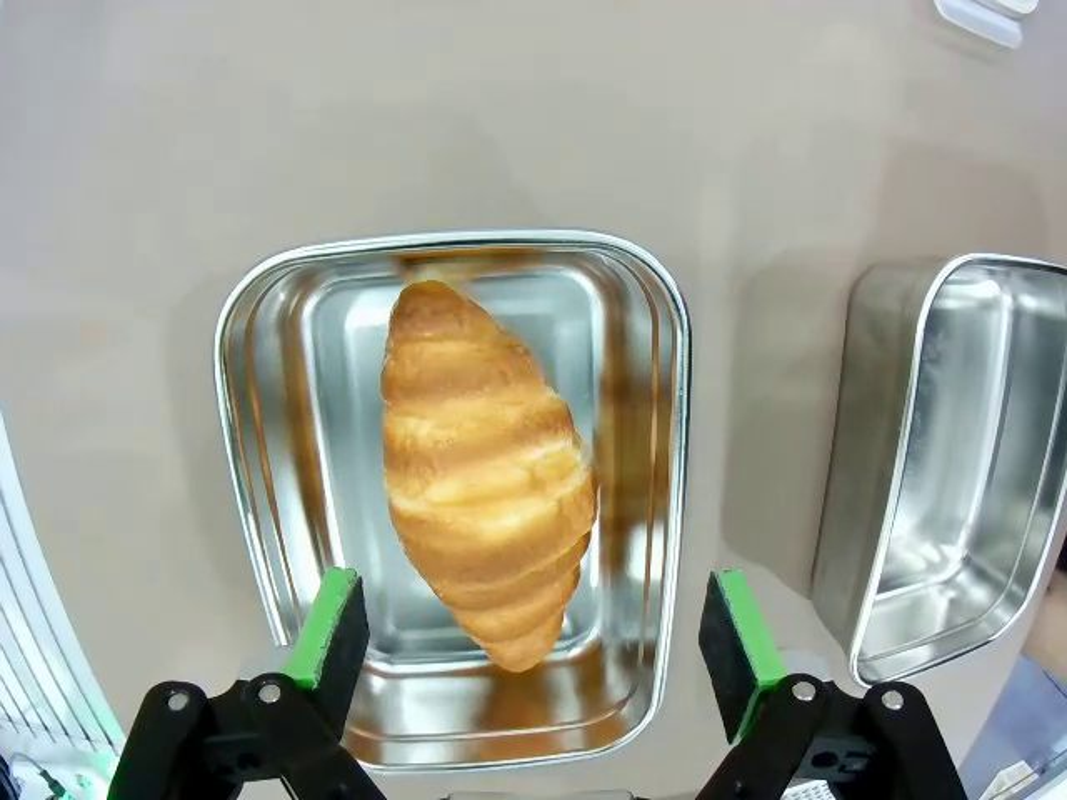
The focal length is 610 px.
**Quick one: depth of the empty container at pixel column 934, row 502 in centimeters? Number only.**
26.0

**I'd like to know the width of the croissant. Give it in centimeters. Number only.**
6.5

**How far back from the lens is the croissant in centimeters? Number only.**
17.5

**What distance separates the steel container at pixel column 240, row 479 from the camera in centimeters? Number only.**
15.5

